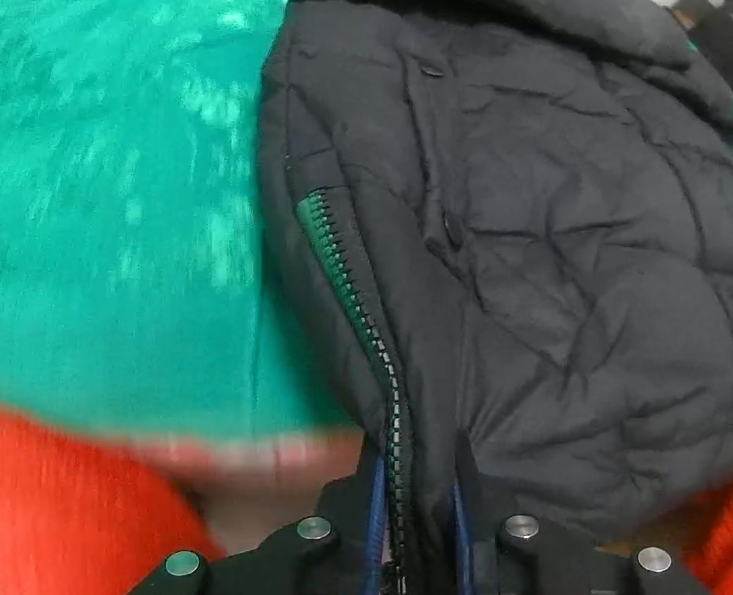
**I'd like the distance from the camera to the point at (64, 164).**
Roughly 0.168 m.

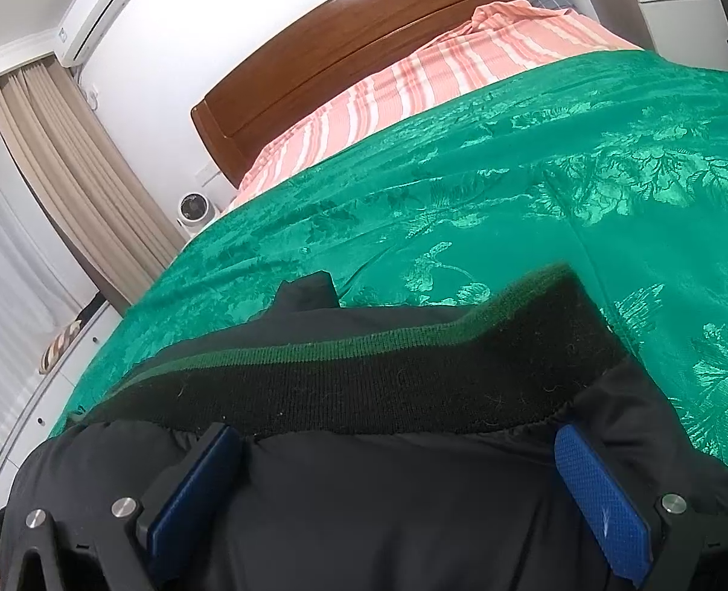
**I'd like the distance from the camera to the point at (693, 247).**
Roughly 0.109 m.

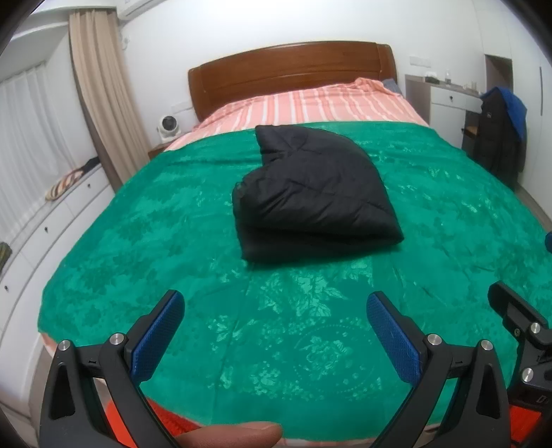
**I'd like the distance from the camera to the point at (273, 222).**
Roughly 0.284 m.

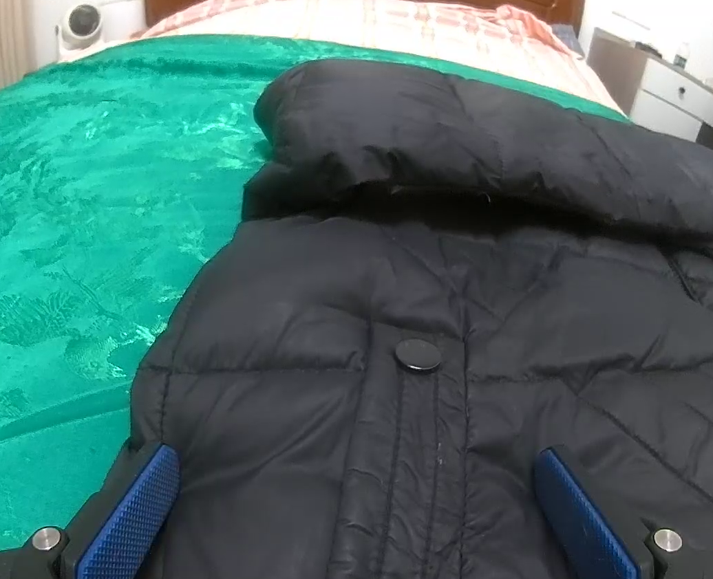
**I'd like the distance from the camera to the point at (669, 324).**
Roughly 0.153 m.

